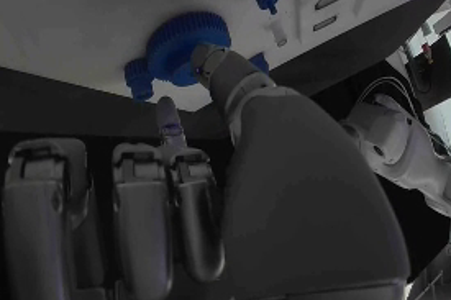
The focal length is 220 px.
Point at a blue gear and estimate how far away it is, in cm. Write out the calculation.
Location: (168, 53)
Edge pixels: (155, 77), (214, 15)
Size in pixels = sqrt((214 - 155)^2 + (77 - 15)^2) = 86 px
True size ≈ 5.4 cm
Depth = focal length * true size / size in pixels = 220 * 5.4 / 86 = 13.8 cm
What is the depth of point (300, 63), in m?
0.312
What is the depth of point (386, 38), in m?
0.363
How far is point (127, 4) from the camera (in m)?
0.101
